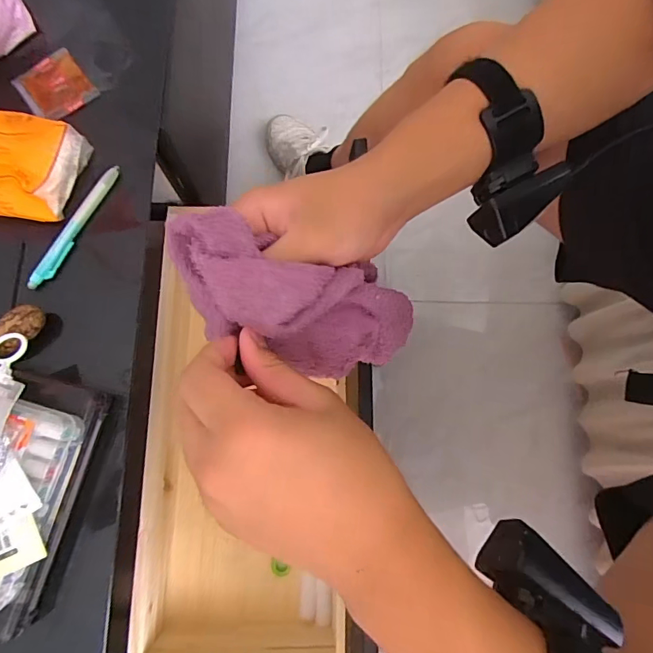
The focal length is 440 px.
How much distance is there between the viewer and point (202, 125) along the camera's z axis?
2.483 ft

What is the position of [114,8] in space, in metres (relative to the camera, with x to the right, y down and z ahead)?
(-0.312, -0.466, 0.645)

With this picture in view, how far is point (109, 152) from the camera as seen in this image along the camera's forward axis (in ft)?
2.205

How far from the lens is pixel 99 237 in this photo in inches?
25.27

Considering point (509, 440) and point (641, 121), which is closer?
point (641, 121)

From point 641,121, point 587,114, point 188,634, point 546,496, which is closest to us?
point 587,114

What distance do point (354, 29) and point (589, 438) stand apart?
88.8 cm

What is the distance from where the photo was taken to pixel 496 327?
0.803 metres

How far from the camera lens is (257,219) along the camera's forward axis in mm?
247

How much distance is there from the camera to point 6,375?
11.44 inches

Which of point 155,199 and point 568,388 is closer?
point 155,199

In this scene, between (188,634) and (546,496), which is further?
(546,496)

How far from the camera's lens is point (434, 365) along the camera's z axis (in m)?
0.798

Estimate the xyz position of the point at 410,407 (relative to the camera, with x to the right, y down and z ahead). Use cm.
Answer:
(14.9, 14.5, 78.0)

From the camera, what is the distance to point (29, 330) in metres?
0.386

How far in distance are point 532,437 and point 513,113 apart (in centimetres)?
64.1

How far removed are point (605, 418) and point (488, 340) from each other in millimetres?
219

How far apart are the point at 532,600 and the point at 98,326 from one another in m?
0.639

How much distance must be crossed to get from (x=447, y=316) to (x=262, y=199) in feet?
2.043

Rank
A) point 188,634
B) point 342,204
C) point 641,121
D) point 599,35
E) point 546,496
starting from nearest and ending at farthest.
point 342,204, point 599,35, point 641,121, point 188,634, point 546,496

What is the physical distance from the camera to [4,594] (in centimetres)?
31.3

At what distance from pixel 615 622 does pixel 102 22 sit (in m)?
0.857

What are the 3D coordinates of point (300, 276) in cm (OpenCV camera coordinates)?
(-1.3, -2.5, 21.8)
